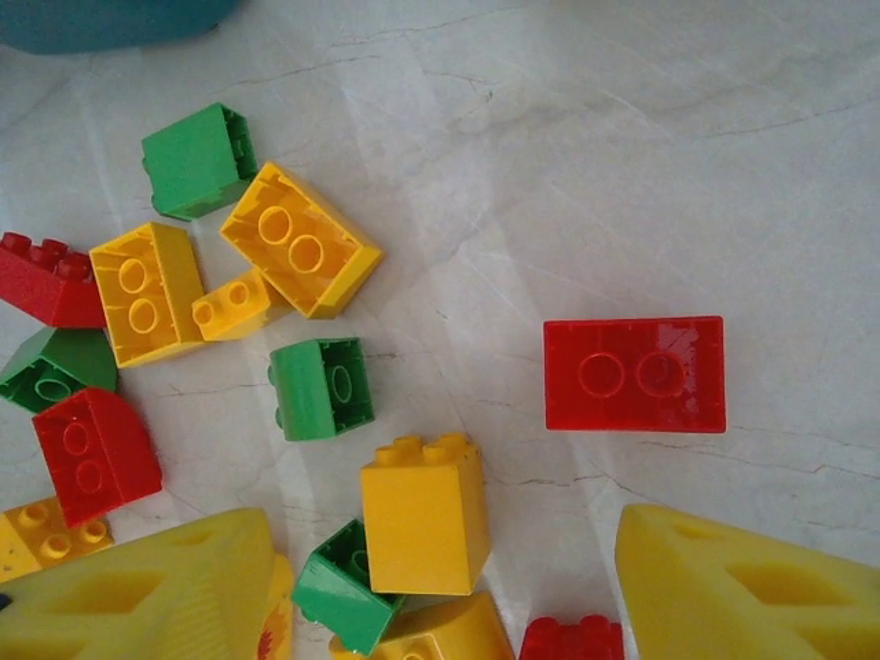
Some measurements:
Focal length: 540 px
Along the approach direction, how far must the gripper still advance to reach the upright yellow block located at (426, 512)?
0.052 meters
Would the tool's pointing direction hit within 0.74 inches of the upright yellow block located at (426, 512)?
no
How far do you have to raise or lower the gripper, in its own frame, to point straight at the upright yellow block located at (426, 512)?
down: 0.046 meters
